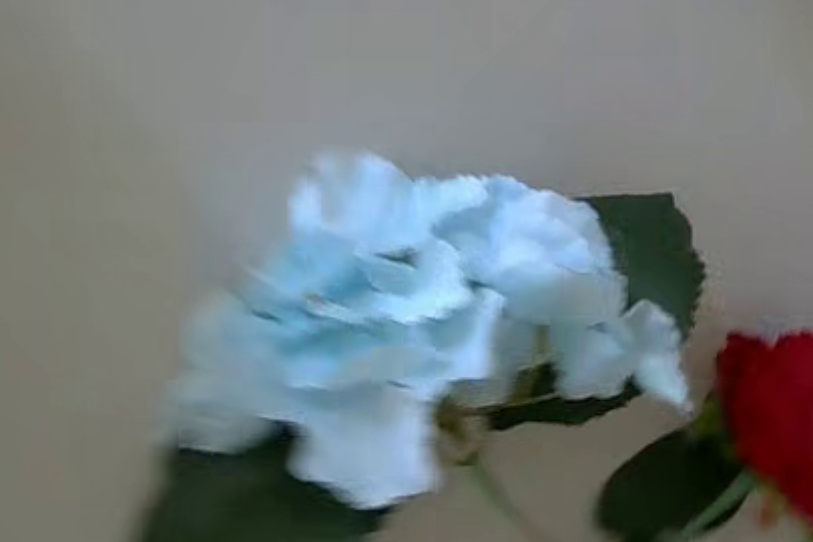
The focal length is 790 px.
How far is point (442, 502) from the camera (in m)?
0.337
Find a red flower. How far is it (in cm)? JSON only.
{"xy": [799, 418], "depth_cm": 30.0}
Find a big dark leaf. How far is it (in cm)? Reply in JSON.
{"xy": [247, 534], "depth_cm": 23.0}
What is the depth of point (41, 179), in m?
0.252
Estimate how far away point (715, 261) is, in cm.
33.6
